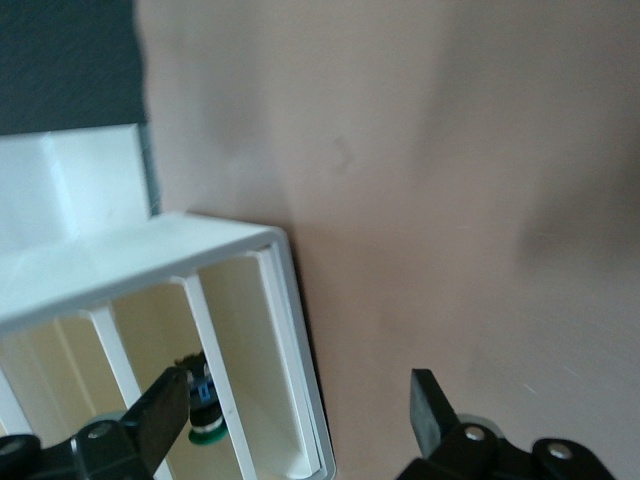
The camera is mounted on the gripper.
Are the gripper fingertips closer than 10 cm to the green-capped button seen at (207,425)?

No.

